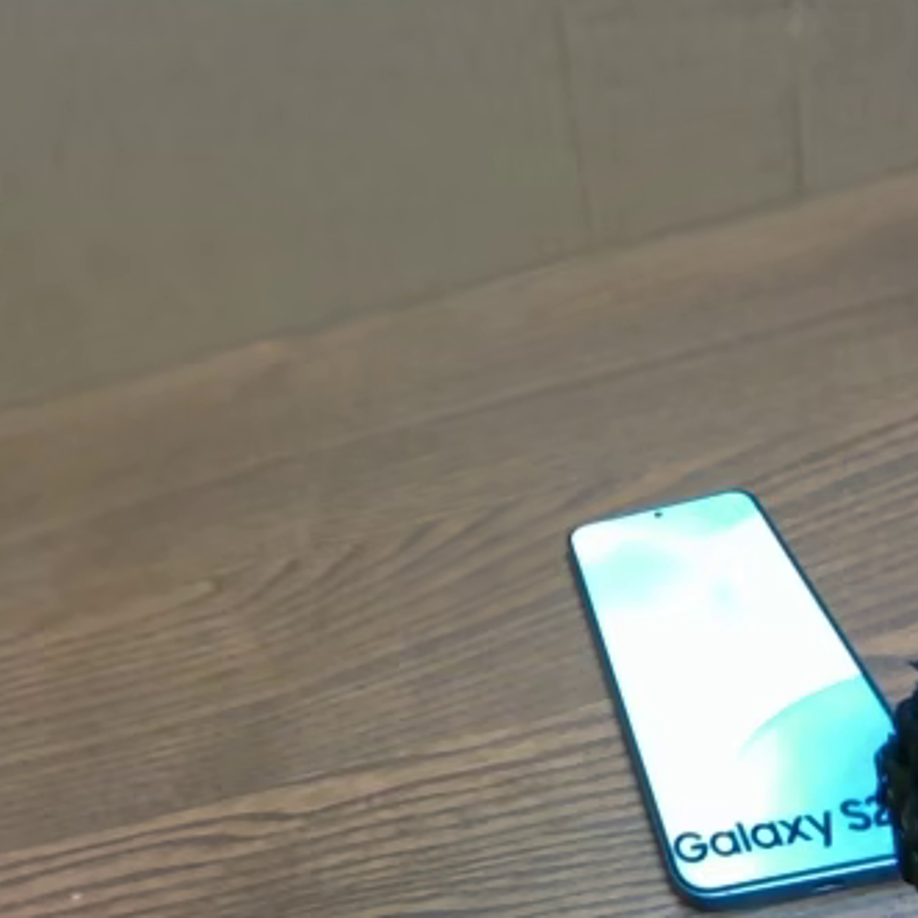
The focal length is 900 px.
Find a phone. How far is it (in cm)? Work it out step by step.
Location: (752, 708)
Opposite edges: (628, 733), (859, 663)
Size in pixels = sqrt((859 - 628)^2 + (733 - 663)^2) = 241 px
True size ≈ 7.5 cm
Depth = focal length * true size / size in pixels = 900 * 7.5 / 241 = 28.0 cm
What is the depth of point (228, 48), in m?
0.54
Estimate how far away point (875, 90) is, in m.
0.59
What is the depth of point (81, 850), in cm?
29.9
